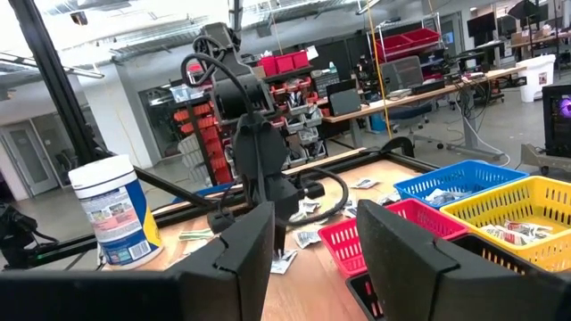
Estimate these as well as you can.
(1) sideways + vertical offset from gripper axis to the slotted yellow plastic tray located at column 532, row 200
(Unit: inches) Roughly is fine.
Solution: 13 inches to the right / 5 inches down
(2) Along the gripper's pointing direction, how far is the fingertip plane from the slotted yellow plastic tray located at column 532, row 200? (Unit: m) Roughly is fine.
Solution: 0.25 metres
